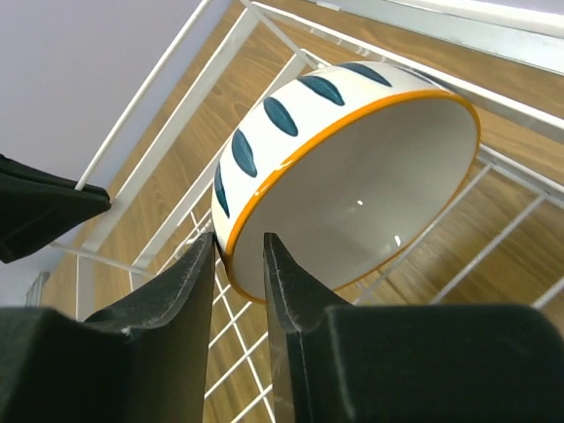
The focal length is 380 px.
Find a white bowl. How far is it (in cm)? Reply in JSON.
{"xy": [346, 162], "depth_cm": 17.9}
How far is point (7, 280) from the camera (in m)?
0.810
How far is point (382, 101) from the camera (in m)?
0.117
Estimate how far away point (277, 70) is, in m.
0.432
